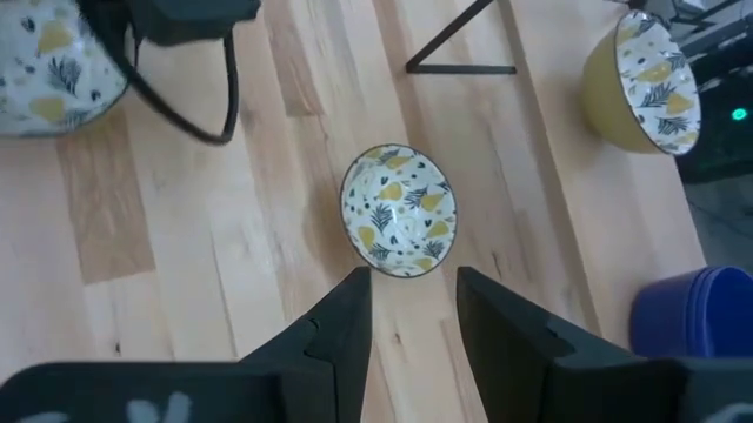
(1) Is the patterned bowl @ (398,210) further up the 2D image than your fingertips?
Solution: yes
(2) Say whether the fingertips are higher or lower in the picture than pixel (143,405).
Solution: higher
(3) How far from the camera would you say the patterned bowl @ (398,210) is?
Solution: 389 mm
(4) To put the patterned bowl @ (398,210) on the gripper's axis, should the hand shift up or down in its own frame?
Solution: down
